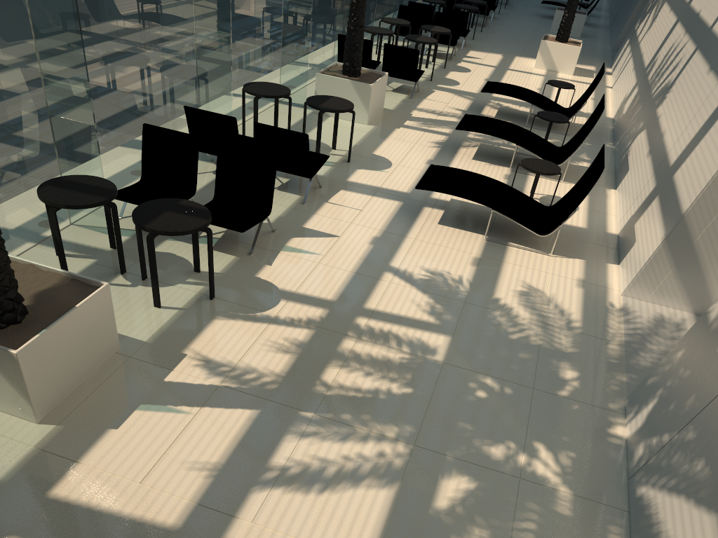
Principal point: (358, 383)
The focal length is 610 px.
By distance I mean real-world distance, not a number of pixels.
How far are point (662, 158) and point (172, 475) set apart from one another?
7.29 metres

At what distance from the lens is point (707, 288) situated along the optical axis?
6.57 metres

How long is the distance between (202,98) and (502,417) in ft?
20.5

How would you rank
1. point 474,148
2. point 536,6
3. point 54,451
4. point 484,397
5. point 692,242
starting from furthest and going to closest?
point 536,6, point 474,148, point 692,242, point 484,397, point 54,451

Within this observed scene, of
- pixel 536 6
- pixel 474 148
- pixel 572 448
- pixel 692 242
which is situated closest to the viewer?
pixel 572 448

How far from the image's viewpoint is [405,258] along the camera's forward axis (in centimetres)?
698

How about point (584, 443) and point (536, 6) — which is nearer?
point (584, 443)

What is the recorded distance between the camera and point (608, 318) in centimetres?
650

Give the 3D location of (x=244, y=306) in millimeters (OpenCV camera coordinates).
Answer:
(-1098, -731, 5857)

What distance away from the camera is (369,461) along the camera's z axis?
4.51 meters

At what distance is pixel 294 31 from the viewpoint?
10.2m

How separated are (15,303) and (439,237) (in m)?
4.85

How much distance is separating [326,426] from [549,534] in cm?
179

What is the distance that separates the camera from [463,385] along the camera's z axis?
17.5ft

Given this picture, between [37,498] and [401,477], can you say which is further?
[401,477]

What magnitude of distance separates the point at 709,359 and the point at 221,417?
3.59 m

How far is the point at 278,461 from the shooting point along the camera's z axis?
4398 millimetres

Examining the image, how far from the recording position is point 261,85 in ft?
29.1

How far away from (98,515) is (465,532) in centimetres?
238

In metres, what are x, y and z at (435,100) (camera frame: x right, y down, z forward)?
(1.52, -5.64, 12.21)

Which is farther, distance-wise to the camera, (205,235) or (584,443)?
(205,235)

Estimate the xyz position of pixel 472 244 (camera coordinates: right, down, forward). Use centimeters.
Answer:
(138, -168, 745)

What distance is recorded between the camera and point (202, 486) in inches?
163
